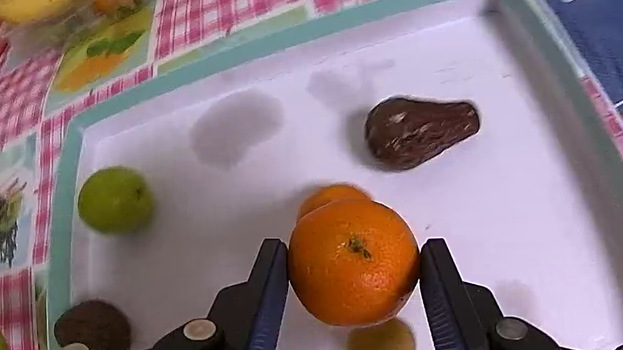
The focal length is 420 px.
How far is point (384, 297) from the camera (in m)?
0.11
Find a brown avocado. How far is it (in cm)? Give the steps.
Pixel: (421, 122)
Edges: (368, 150), (464, 100)
Apparent span = sqrt((464 - 368)^2 + (150 - 100)^2) = 108 px
Physical span ≈ 5.0 cm
Distance = focal length * physical span / apparent span = 420 * 5.0 / 108 = 19.4 cm
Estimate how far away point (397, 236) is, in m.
0.11
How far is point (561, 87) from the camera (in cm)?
19.2
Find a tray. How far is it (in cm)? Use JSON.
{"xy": [558, 185], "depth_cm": 18.2}
